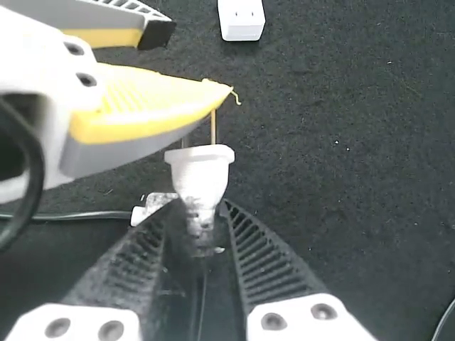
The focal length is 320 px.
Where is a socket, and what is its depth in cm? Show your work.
Pixel: (242, 18)
Endpoints: (219, 20), (265, 20)
Span in the image = 265 - 219 = 46 px
Real span ≈ 3.5 cm
Depth = focal length · real span / span in the image = 320 · 3.5 / 46 = 24.3 cm
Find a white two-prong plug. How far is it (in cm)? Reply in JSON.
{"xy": [199, 167], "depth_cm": 11.3}
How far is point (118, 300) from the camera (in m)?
0.080
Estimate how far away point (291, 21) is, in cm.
25.5
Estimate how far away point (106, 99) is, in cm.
8.0
